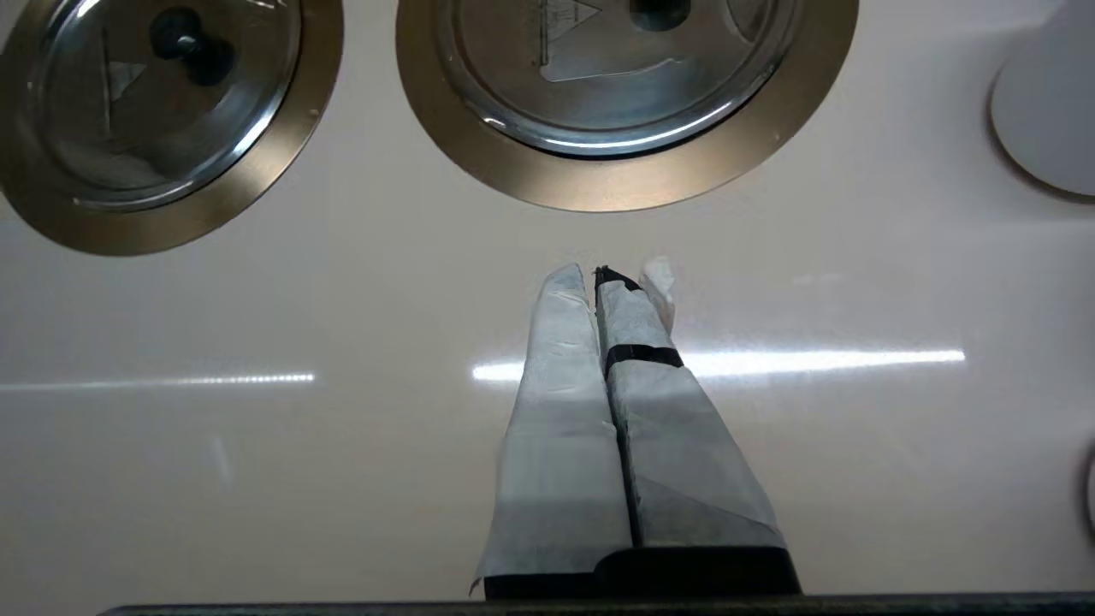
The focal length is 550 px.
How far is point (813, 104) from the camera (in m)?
0.31
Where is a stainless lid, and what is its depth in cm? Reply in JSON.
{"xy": [599, 78], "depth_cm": 33.0}
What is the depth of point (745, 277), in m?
0.30
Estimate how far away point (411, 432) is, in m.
0.32
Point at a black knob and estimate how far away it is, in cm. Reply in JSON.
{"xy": [180, 41], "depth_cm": 37.7}
